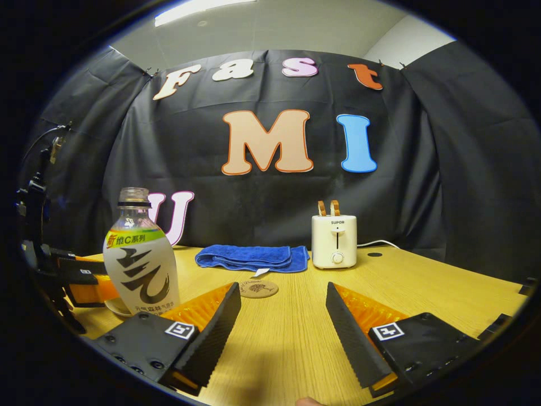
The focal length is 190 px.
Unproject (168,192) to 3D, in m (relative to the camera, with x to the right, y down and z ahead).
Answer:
(-0.454, -0.057, 0.705)

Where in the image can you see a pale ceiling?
(287, 29)

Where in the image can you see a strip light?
(196, 9)

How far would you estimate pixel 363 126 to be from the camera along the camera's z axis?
0.618 meters

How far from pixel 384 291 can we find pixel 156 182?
35.71 inches

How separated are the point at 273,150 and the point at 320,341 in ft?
2.168

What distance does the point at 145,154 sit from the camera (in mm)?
681

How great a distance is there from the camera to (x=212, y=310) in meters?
0.095

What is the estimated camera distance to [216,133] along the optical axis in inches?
27.29

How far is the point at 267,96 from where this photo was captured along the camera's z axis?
2.258 feet

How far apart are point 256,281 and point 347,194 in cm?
47.9

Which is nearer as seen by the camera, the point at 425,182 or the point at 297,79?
the point at 425,182

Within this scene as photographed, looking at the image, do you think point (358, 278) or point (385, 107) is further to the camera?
point (385, 107)

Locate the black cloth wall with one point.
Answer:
(451, 186)

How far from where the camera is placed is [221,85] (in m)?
0.722

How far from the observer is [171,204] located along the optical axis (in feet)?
2.300

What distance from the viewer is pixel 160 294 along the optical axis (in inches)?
3.78

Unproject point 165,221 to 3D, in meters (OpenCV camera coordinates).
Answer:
(-0.469, 0.088, 0.700)

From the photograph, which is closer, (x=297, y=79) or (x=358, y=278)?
(x=358, y=278)

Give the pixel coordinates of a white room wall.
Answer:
(404, 43)

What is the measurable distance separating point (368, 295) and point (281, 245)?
17.12 inches

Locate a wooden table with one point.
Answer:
(433,293)
